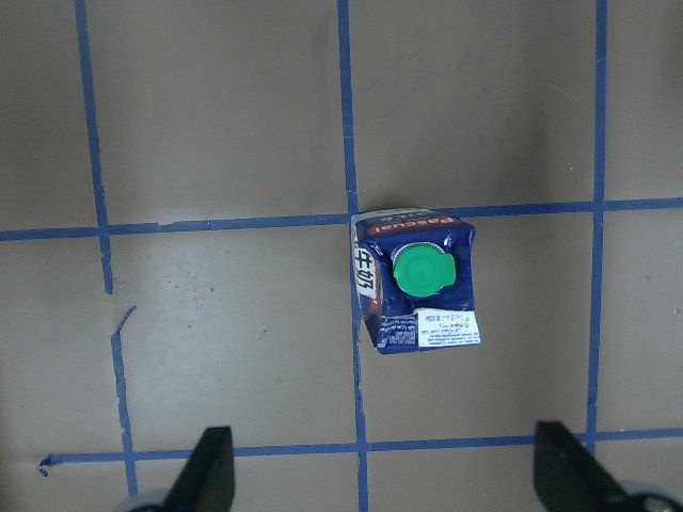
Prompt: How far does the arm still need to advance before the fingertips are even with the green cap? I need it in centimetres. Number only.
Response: 13.7

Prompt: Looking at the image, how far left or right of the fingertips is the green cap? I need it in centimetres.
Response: right: 3.4

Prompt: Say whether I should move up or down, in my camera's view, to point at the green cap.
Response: up

